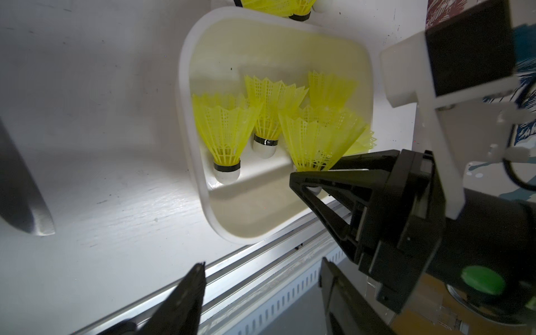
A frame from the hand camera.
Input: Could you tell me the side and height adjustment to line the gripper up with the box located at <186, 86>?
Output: Left: 5 cm, then up: 8 cm
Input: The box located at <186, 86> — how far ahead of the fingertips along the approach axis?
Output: 5 cm
